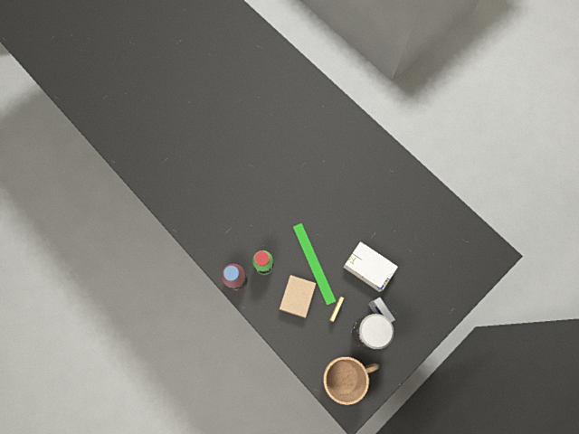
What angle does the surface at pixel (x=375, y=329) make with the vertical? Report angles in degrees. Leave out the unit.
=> 90
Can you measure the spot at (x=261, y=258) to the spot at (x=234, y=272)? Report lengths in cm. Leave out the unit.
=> 6
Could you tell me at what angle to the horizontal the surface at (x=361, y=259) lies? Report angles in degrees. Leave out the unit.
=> 0
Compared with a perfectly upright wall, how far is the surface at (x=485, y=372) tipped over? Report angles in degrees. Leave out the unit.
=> 0
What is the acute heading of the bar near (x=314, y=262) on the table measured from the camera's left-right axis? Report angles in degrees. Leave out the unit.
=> 67
